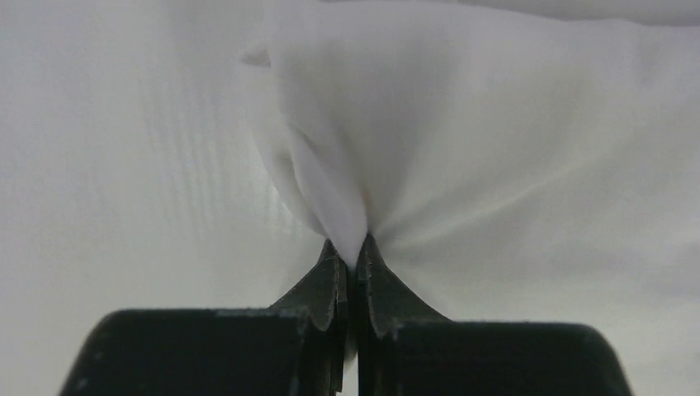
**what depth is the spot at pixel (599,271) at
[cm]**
Its depth is about 14.9 cm.

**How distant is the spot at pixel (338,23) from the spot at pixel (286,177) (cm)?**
Close to 5.9 cm.

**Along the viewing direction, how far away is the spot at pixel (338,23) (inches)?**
4.8 in or so.

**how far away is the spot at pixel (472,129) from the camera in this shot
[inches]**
5.2 in from the camera.

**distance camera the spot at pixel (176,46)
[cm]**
About 12.9 cm from the camera.

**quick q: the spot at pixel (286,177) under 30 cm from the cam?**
Yes

